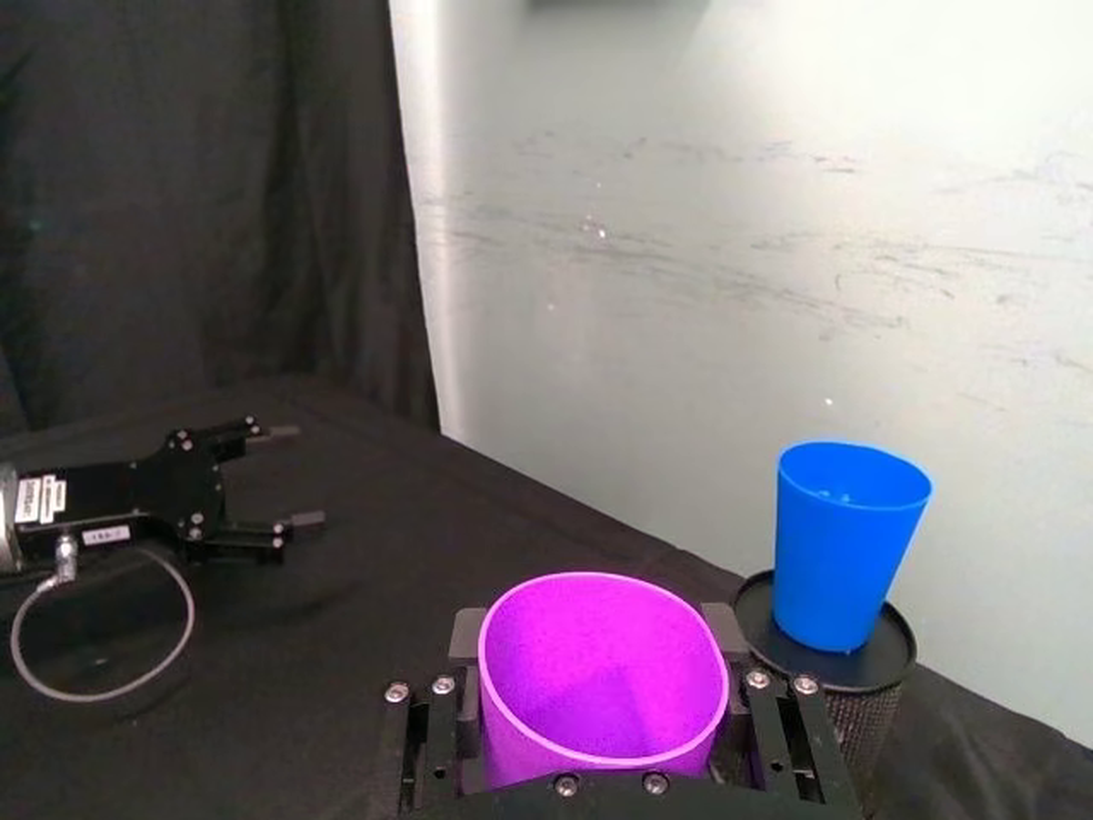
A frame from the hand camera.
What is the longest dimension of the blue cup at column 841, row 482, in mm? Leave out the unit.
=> 95
